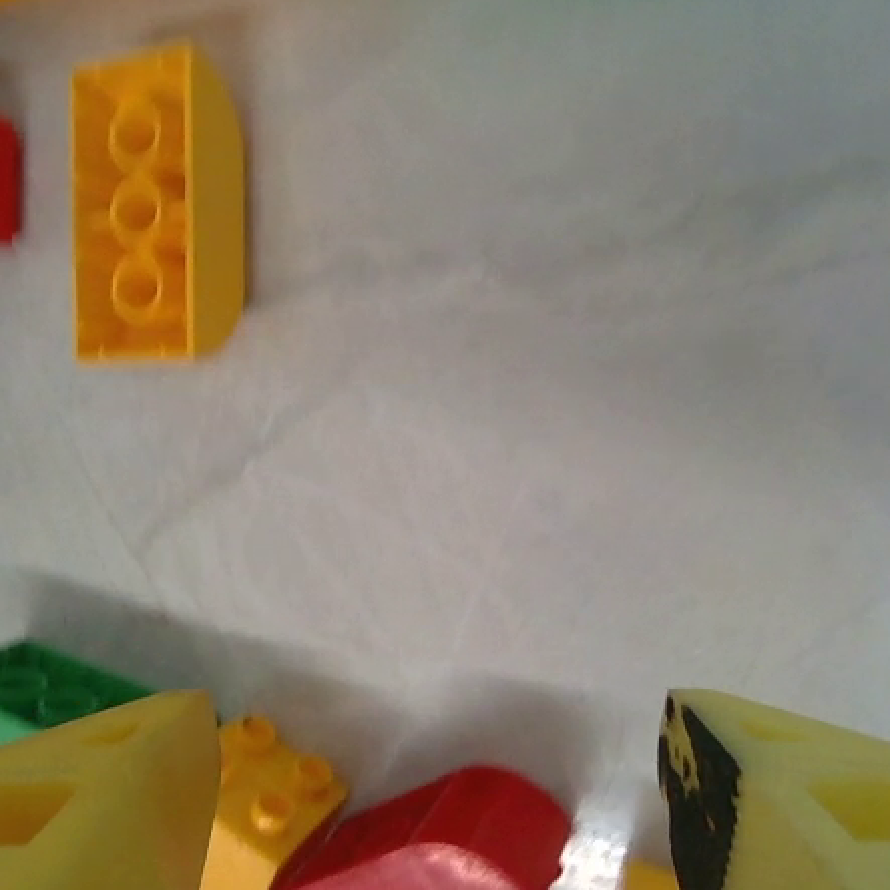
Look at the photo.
**Question:** Could you tell me the width of the yellow lego @ (159, 215) in centimeters? Number only.
**Answer:** 3.6

**Question:** How much distance separates the camera from the yellow lego @ (159, 215) in centimeters? Number only.
**Answer:** 16.4

